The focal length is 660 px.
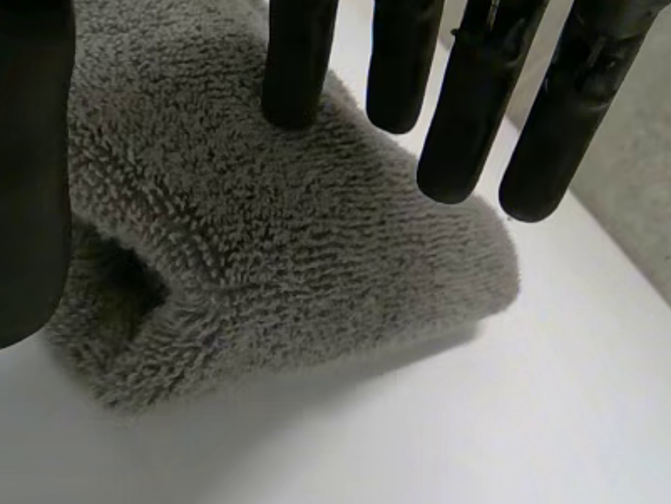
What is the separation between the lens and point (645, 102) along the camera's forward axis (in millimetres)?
585

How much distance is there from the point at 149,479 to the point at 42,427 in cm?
2.9

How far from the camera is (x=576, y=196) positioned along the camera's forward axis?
0.622m

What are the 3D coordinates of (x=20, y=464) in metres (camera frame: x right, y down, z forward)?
(-0.071, 0.048, 0.142)

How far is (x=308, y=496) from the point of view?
0.603 ft

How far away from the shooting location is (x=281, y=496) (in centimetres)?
17.9

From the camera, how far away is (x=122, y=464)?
156 millimetres

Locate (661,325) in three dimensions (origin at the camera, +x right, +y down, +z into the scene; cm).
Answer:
(26.0, 5.9, 53.7)

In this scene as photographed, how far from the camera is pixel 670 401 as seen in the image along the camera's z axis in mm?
436

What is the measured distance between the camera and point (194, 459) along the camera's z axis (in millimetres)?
169

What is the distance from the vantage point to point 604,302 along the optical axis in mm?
482

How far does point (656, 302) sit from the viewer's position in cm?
56.9

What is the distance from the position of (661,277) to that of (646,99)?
0.503 feet

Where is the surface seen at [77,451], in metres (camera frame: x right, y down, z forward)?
(-0.062, 0.048, 0.152)
